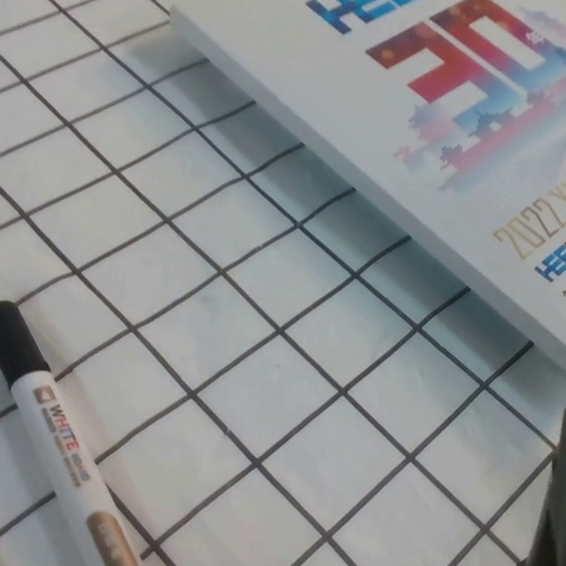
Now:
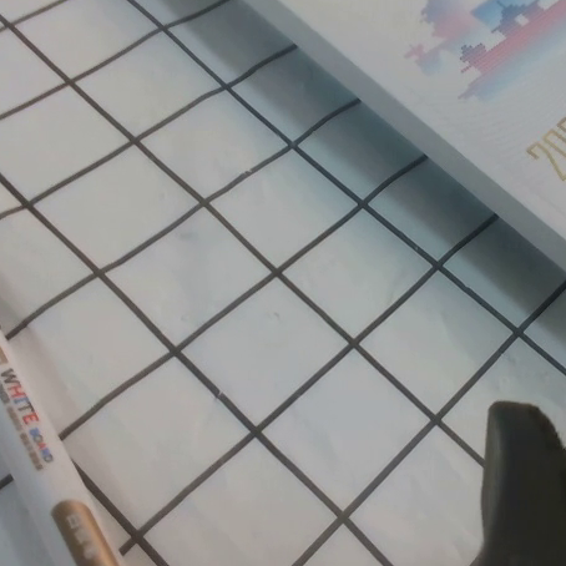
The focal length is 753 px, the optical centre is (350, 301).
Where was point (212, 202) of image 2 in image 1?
[228, 272]
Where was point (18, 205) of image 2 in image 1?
[69, 271]
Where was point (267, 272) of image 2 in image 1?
[272, 330]
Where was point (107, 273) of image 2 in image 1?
[139, 329]
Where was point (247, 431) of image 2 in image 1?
[249, 462]
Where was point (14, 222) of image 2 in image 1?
[65, 286]
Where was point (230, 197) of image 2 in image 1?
[243, 268]
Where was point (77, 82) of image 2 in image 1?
[122, 172]
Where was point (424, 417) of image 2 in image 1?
[400, 454]
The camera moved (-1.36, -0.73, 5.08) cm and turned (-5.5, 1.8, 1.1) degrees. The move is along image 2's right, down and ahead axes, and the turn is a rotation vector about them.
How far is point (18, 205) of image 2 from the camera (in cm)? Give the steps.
Same point in image 1: (69, 271)
Lens distortion: small
Corrected for the turn = (69, 271) rotated by (5.5, -1.8, -1.1) degrees = (38, 203)
Disparity in x = 38 - 18 = 20 px
Pixels from centre = 38 - 350 = -312 px
Depth = (focal length · move right - pixels from centre · move ahead) / disparity = (753 · (-1.36) - (-312) · 5.08) / 20 = (-1024.08 - (-1584.96)) / 20 = 560.88 / 20 = 28.0 cm
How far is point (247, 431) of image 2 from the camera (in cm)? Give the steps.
Same point in image 1: (249, 462)
Lens distortion: small
Corrected for the turn = (249, 462) rotated by (5.5, -1.8, -1.1) degrees = (229, 390)
Disparity in y = 390 - 431 = -41 px
Pixels from centre = 390 - 301 = 89 px
Depth = (focal length · move down - pixels from centre · move ahead) / disparity = (753 · (-0.73) - 89 · 5.08) / (-41) = (-549.69 - 452.12) / (-41) = -1001.81 / (-41) = 24.4 cm
